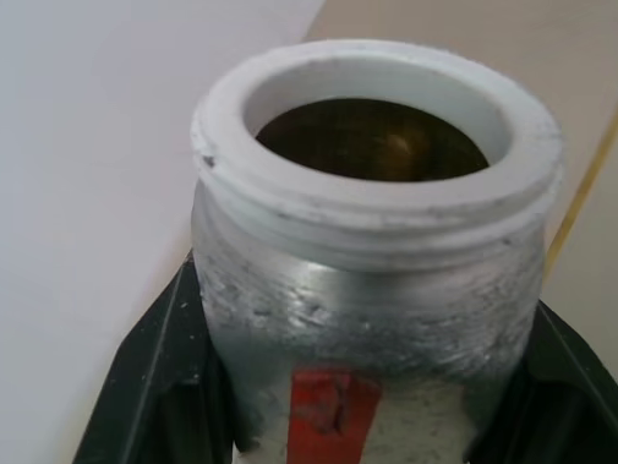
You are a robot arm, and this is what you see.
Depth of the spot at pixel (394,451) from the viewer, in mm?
It's 65 millimeters away.
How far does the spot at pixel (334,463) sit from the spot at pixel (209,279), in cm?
My estimate is 3.0 centimeters.
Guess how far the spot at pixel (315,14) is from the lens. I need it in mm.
Maybe 568 millimeters.
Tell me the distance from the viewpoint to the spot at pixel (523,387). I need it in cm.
6.6 centimeters, roughly.
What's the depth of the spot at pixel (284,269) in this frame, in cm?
Roughly 5.4 centimeters from the viewpoint.
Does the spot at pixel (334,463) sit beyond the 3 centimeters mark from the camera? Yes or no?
yes
